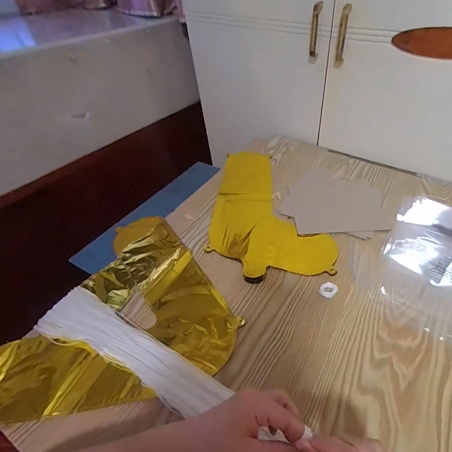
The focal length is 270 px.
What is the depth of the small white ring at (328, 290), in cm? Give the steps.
Endpoints: (320, 285), (335, 294)
Physical size ≈ 2.9 cm
Size in the image = √((335 - 320)² + (294 - 285)²) = 17 px
Depth = focal length × physical size / size in the image = 270 × 2.9 / 17 = 46.1 cm
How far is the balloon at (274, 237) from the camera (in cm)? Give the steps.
Endpoints: (204, 248), (338, 248)
Physical size ≈ 29.9 cm
Size in the image = 338 - 204 = 134 px
Depth = focal length × physical size / size in the image = 270 × 29.9 / 134 = 60.2 cm
